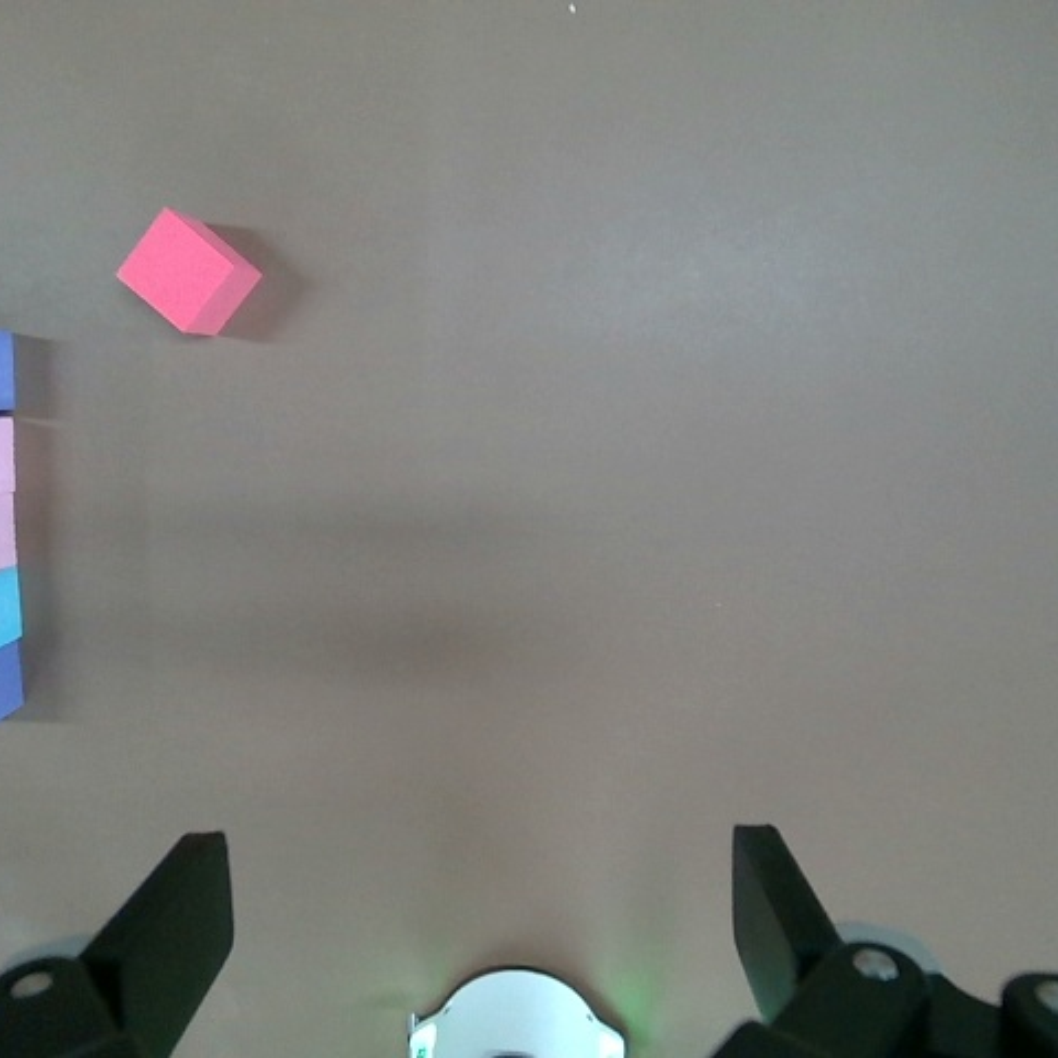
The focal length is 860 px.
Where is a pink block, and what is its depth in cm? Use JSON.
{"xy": [184, 270], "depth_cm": 58.2}
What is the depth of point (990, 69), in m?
0.605
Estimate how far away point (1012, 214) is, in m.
0.622
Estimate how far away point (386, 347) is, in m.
0.650
